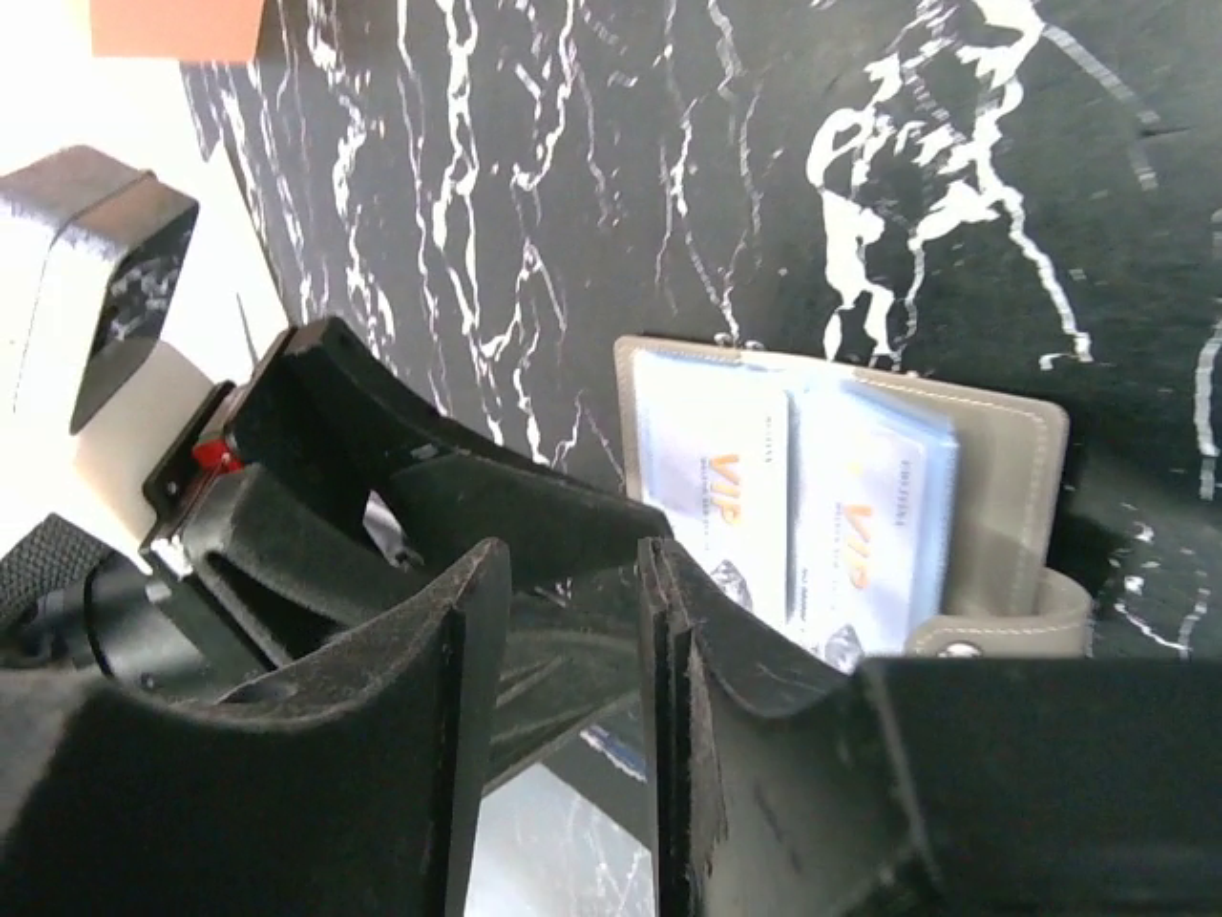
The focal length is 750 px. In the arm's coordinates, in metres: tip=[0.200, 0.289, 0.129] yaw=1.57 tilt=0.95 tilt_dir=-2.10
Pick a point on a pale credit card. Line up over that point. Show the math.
Pale credit card: at (711, 419)
Spot straight below the gripper: (844, 431)
Offset right in the image ≈ -0.052 m
Offset up in the image ≈ -0.014 m
Image right, in the arm's axes = (cos(yaw), sin(yaw)) = (cos(1.57), sin(1.57)) = (0.001, 1.000)
Image up, in the arm's axes = (-sin(yaw), cos(yaw)) = (-1.000, 0.001)
Move = offset right × image right + offset up × image up = -0.052 × (0.001, 1.000) + (-0.014) × (-1.000, 0.001) = (0.014, -0.052) m
Target = tip + move = (0.200, 0.289) + (0.014, -0.052) = (0.214, 0.237) m
Length of the move = √(0.014² + (-0.052)²) = 0.054 m
Lined up before moving (within 0.02 m)? 0.054 ≥ 0.02, so no
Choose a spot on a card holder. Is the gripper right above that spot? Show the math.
Card holder: at (1007, 606)
Spot straight below the gripper: (844, 431)
Offset right in the image ≈ 0.051 m
Offset up in the image ≈ -0.031 m
Image right, in the arm's axes = (cos(yaw), sin(yaw)) = (cos(1.57), sin(1.57)) = (0.001, 1.000)
Image up, in the arm's axes = (-sin(yaw), cos(yaw)) = (-1.000, 0.001)
Move = offset right × image right + offset up × image up = 0.051 × (0.001, 1.000) + (-0.031) × (-1.000, 0.001) = (0.031, 0.051) m
Target = tip + move = (0.200, 0.289) + (0.031, 0.051) = (0.231, 0.340) m
Length of the move = √(0.031² + 0.051²) = 0.060 m
Lined up (within 0.02 m)? 0.060 ≥ 0.02, so no
